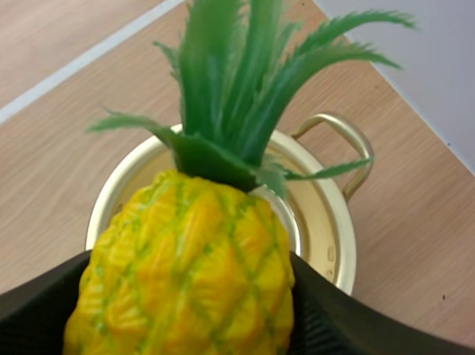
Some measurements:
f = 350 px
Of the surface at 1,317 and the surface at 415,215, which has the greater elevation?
The surface at 1,317.
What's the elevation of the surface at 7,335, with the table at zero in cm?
About 21.3 centimetres.
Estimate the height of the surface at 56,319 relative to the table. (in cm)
About 19.5 centimetres.
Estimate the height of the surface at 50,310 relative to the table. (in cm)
About 19.8 centimetres.
